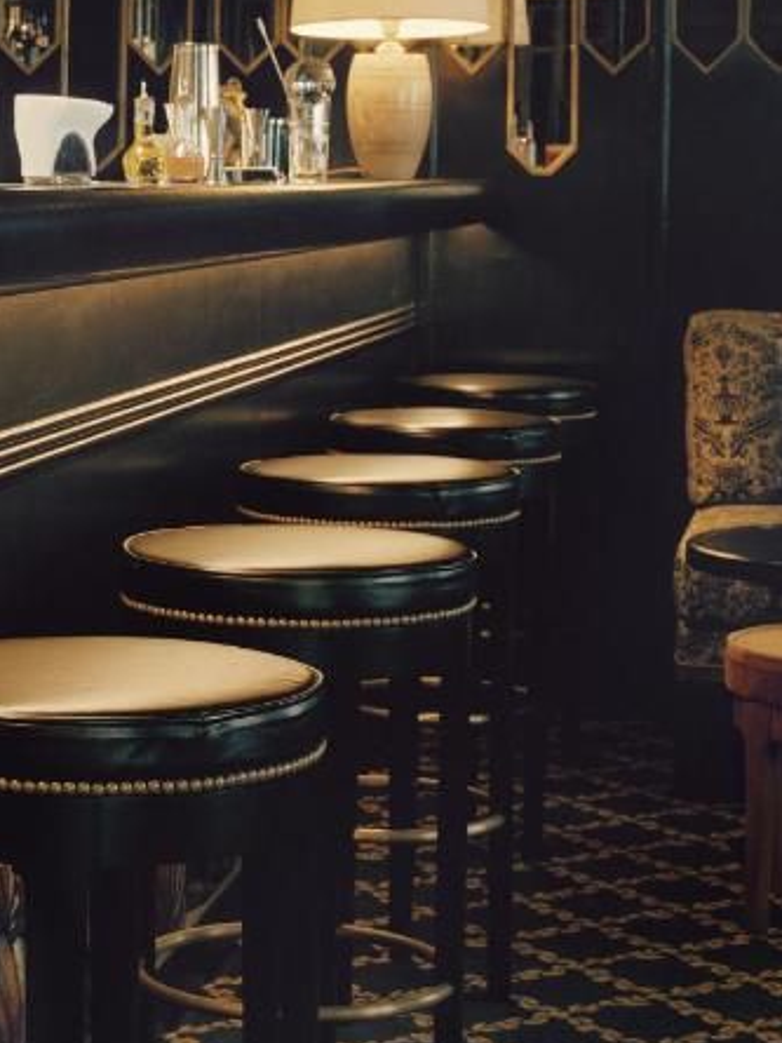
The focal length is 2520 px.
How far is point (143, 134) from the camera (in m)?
4.258
